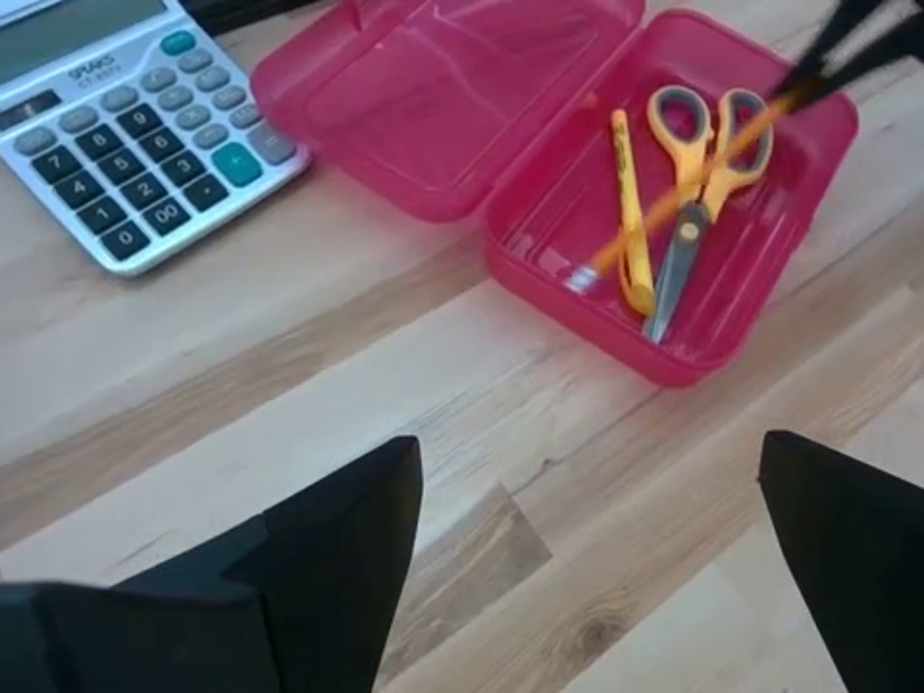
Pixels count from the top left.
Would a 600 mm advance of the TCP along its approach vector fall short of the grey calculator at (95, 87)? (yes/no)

No

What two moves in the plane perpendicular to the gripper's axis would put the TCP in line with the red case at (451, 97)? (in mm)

It's 58 mm left and 72 mm up.

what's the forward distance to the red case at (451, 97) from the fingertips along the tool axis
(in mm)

Approximately 295 mm.

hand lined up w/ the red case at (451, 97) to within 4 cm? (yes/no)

No

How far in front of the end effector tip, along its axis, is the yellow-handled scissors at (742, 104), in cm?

About 31.1 cm, forward only.

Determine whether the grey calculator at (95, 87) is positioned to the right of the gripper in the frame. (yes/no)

No

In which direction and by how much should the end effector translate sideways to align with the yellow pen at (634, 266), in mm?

Something like 42 mm right.

